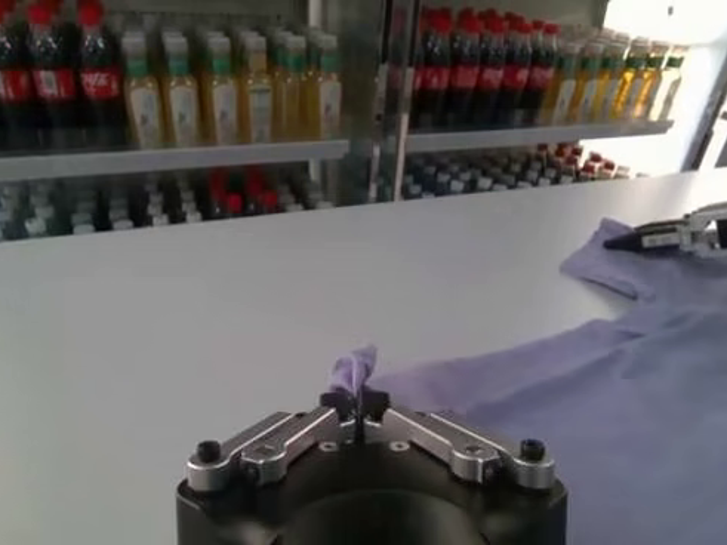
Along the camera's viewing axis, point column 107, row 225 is 0.966 meters out.
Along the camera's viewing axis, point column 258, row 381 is 0.293 meters out.
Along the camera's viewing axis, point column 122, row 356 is 0.299 meters out.
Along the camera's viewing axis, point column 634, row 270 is 0.456 meters out.
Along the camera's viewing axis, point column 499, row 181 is 1.358 meters out.
